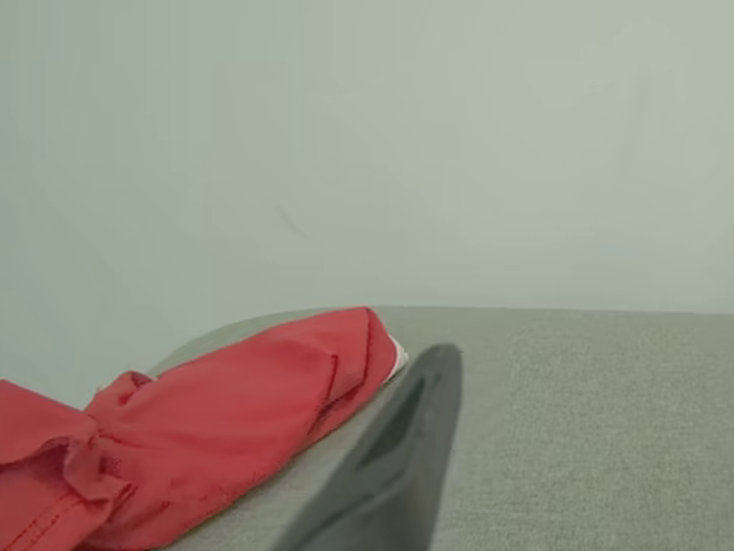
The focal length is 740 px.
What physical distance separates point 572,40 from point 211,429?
1.392 ft

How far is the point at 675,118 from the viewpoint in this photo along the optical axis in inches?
23.06

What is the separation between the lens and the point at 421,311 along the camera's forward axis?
547 millimetres

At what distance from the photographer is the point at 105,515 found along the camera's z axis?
308mm

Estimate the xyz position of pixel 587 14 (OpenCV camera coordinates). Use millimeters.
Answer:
(175, -213, 587)

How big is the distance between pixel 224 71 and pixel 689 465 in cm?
53.3

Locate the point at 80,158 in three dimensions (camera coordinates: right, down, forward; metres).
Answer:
(-0.243, -0.101, 0.761)

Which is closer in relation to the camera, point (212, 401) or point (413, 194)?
point (212, 401)

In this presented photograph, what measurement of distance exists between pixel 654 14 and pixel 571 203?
0.555 feet

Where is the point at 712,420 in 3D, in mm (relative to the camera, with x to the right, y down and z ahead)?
(168, 71, 332)

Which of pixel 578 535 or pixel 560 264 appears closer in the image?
pixel 578 535

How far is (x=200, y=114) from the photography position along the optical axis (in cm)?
71.4

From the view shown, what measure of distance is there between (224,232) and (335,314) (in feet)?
1.059

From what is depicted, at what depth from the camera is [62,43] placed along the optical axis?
0.731 m

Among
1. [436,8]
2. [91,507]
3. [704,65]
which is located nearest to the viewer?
[91,507]

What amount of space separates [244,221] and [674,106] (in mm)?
398

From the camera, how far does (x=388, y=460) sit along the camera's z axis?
0.284ft

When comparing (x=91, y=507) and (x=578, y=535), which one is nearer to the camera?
(x=578, y=535)

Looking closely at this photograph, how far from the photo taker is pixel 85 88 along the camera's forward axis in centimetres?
73.9

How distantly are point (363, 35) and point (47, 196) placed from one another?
1.101ft

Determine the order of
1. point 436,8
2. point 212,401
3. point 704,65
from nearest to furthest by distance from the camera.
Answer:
1. point 212,401
2. point 704,65
3. point 436,8

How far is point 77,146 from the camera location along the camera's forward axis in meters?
0.758

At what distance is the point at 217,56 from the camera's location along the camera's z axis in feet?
2.275
